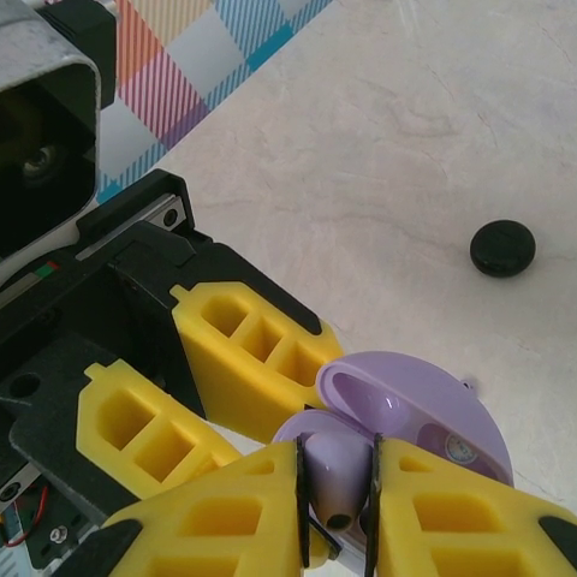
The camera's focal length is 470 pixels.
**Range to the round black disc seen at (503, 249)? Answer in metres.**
Its depth is about 0.368 m.

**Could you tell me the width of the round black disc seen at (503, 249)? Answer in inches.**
Best guess: 1.9 in.

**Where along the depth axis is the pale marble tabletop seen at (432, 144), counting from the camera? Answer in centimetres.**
46.7 cm or so.

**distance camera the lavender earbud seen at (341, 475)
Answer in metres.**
0.080 m or so.

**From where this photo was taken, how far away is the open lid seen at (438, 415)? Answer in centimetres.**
That's 10.2 cm.

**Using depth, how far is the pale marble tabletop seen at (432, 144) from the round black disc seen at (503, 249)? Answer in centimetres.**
That's roughly 15.4 cm.

